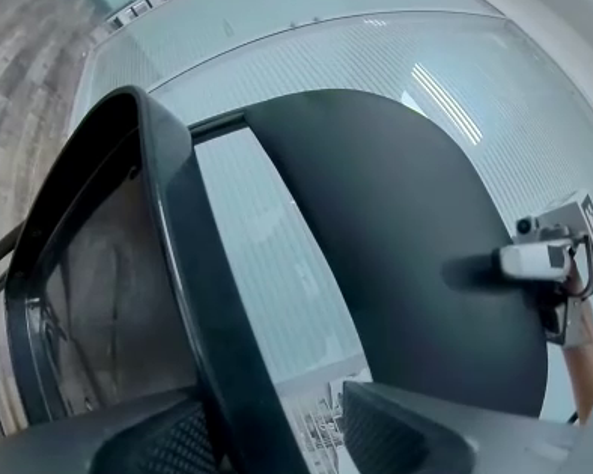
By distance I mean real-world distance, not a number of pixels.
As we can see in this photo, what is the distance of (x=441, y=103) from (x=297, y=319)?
27.18 inches

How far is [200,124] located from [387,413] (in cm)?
34.0

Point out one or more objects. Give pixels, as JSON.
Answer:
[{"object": "backrest", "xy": [411, 256]}]

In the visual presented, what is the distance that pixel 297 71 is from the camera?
62.8 cm

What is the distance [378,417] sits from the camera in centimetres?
6.2

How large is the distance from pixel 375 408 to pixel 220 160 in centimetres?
63.5

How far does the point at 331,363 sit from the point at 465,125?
69.7cm

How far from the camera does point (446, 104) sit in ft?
1.788

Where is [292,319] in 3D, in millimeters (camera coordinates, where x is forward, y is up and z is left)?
(473, -181, 8)

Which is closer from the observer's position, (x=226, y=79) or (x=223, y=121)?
(x=223, y=121)

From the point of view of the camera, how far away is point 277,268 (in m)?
0.503

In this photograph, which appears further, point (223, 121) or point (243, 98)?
point (243, 98)

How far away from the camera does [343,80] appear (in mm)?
599

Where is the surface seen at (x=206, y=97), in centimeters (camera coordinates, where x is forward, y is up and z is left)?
(65.6, 45.0, 27.2)

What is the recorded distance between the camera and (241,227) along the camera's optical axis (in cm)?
53.8

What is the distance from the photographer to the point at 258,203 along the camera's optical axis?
547 millimetres

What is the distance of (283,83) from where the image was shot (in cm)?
62.1
